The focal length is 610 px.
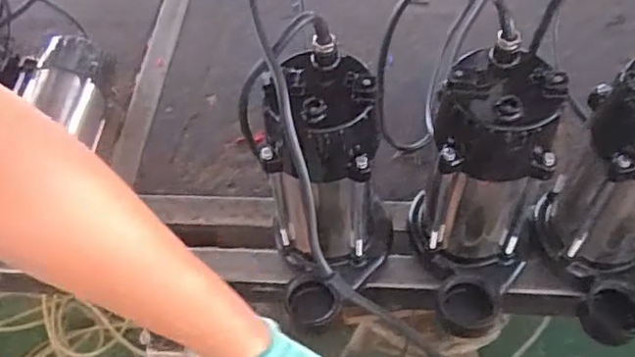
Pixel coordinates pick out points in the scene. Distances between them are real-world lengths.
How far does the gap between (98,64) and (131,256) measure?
384 mm

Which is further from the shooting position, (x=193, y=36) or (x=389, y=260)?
(x=193, y=36)

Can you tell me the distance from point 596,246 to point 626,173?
13.1 cm

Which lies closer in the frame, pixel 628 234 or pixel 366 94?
pixel 366 94

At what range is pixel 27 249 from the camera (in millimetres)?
368

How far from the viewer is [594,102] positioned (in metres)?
0.510

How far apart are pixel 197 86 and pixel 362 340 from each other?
0.609 m

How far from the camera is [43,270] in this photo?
1.248 ft

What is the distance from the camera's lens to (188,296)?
407 mm

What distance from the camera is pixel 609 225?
0.548m

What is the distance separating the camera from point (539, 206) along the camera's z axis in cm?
62.7

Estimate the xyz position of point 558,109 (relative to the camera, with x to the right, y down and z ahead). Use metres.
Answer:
(0.171, -0.049, 0.435)

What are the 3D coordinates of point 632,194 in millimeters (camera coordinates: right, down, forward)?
(268, 14, 520)

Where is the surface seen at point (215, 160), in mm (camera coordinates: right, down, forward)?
(-120, -21, 715)

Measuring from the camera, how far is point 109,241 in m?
0.380

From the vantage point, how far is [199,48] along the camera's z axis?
2.742 ft

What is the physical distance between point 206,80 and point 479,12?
0.348m

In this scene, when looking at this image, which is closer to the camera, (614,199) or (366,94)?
(366,94)

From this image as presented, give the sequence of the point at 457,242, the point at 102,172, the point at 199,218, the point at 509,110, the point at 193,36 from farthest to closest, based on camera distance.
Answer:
the point at 193,36
the point at 199,218
the point at 457,242
the point at 509,110
the point at 102,172

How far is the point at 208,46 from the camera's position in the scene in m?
0.828

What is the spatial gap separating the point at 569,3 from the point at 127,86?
0.597 meters

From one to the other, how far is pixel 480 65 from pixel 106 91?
47.4 centimetres

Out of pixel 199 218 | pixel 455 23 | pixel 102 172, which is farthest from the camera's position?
pixel 455 23
